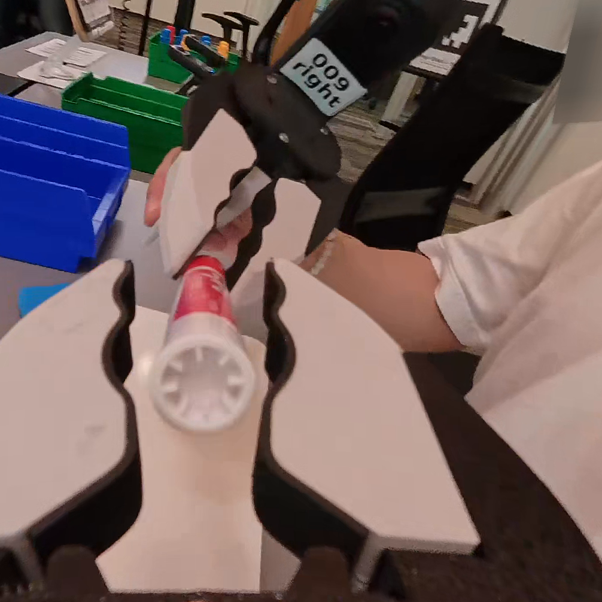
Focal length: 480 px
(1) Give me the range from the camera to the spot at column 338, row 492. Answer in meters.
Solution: 0.070 m
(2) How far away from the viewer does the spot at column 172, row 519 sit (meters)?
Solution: 0.305 m
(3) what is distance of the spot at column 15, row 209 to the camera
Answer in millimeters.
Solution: 411 mm
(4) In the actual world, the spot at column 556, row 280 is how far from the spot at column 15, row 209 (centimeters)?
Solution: 45.5 cm
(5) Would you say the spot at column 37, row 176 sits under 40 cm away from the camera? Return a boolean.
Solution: false
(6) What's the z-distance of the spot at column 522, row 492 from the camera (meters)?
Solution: 0.075 m
